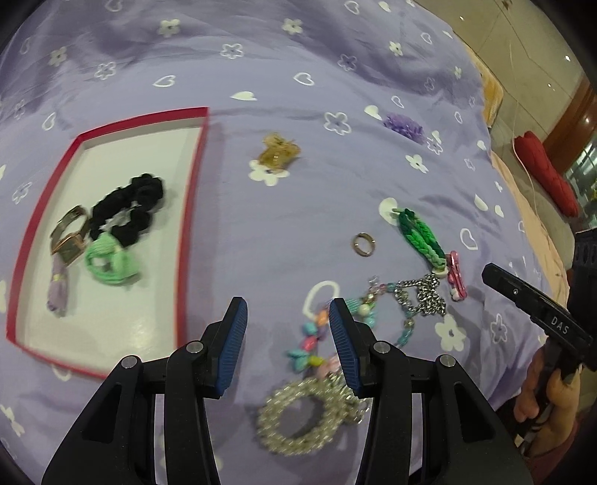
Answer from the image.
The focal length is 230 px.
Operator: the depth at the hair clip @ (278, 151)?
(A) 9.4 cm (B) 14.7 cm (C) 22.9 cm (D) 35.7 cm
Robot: C
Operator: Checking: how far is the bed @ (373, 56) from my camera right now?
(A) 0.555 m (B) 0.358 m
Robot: B
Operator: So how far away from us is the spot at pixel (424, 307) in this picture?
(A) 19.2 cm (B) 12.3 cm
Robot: A
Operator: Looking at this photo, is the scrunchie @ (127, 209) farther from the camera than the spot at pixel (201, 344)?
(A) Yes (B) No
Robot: A
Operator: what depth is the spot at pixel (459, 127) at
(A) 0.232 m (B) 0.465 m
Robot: B
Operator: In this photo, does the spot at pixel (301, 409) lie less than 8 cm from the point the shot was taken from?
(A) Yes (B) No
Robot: B
